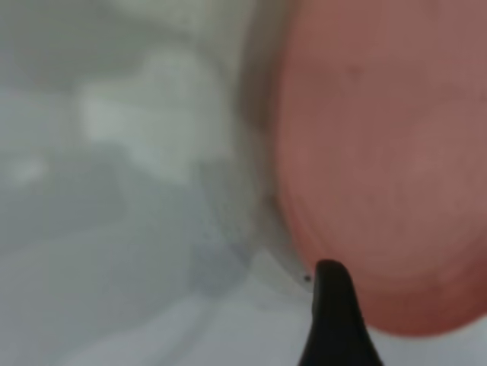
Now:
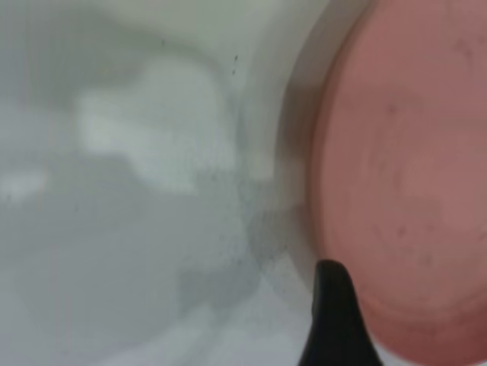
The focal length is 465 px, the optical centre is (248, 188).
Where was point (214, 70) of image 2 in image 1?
[163, 40]
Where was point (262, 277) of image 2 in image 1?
[227, 249]
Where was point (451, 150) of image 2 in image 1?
[420, 116]
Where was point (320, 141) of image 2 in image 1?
[280, 110]
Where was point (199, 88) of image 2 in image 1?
[148, 59]
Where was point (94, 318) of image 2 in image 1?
[53, 294]
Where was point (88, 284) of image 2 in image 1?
[44, 260]
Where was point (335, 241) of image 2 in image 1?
[300, 211]
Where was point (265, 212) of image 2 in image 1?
[226, 184]
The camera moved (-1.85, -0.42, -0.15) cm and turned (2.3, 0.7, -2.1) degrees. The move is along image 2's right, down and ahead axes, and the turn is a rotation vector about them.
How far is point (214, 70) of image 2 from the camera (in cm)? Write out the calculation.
In image 1: (163, 40)
Lens distortion: small
With the camera's turn undone = (163, 40) rotated by (-2.3, -0.7, 2.1) degrees = (163, 57)
Parallax in x = 163 - 214 = -51 px
Pixels from centre = 163 - 248 = -85 px
Depth = (focal length * move right - pixels from centre * move ahead) / parallax = (465 * (-1.85) - (-85) * (-0.15)) / (-51) = (-860.25 - 12.75) / (-51) = -873 / (-51) = 17.1 cm
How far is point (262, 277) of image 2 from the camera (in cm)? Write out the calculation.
In image 1: (227, 249)
Lens distortion: small
With the camera's turn undone = (227, 249) rotated by (-2.3, -0.7, 2.1) degrees = (219, 267)
Parallax in x = 219 - 262 = -43 px
Pixels from centre = 219 - 248 = -29 px
Depth = (focal length * move right - pixels from centre * move ahead) / parallax = (465 * (-1.85) - (-29) * (-0.15)) / (-43) = (-860.25 - 4.35) / (-43) = -864.6 / (-43) = 20.1 cm
